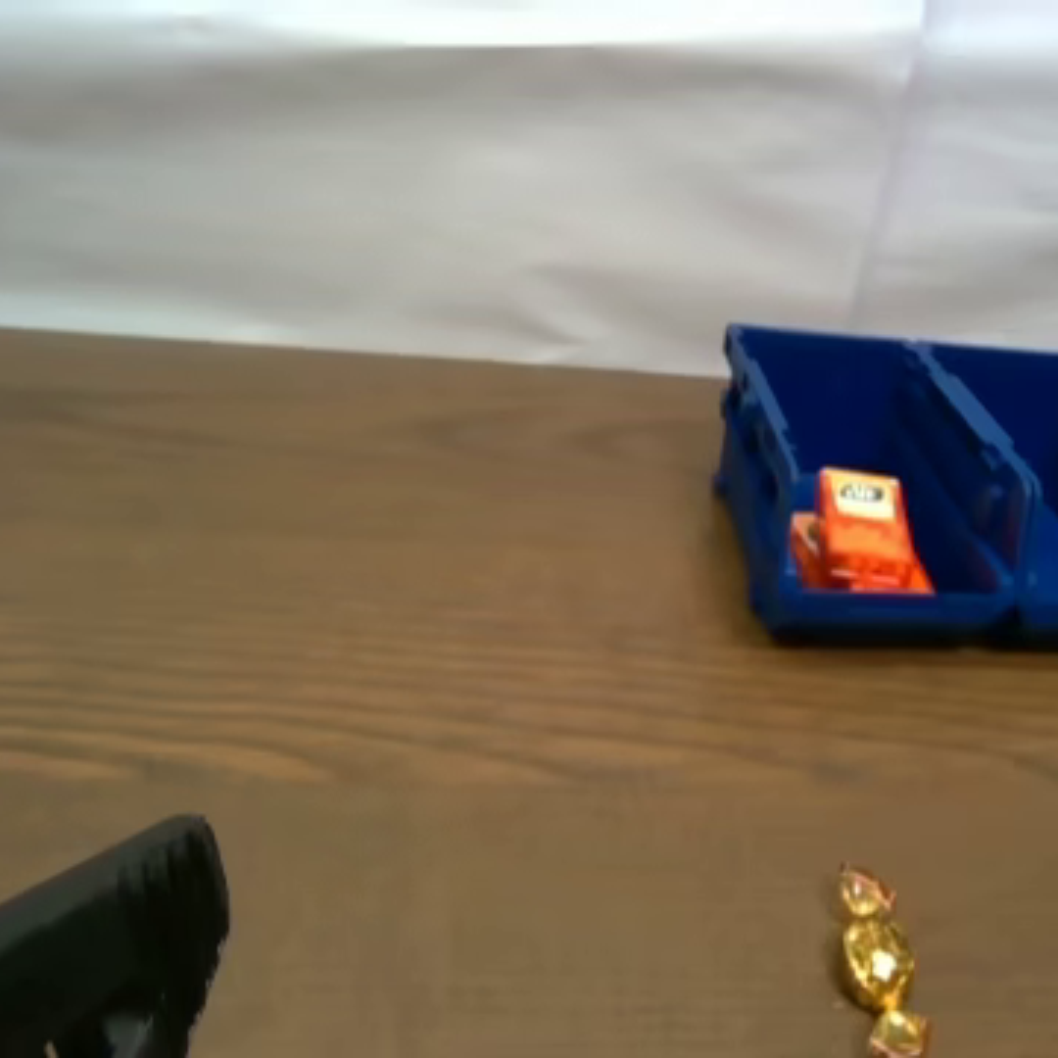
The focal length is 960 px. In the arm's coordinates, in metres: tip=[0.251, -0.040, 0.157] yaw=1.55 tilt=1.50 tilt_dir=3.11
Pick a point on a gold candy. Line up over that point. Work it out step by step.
Gold candy: at (877, 953)
Spot straight below the gripper: below the picture
Gap right in the picture ~ 0.075 m
Gap up in the picture ~ 0.109 m
Picture right, in the arm's axes = (cos(yaw), sin(yaw)) = (cos(1.55), sin(1.55)) = (0.021, 1.000)
Picture up, in the arm's axes = (-sin(yaw), cos(yaw)) = (-1.000, 0.021)
Move = gap right * picture right + gap up * picture up = 0.075 * (0.021, 1.000) + 0.109 * (-1.000, 0.021) = (-0.107, 0.077) m
New position = tip + move = (0.251, -0.040) + (-0.107, 0.077) = (0.144, 0.037) m
Length of the move = sqrt((-0.107)**2 + 0.077**2) = 0.132 m
Lined up already (within 0.02 m)? 0.132 >= 0.02, so no
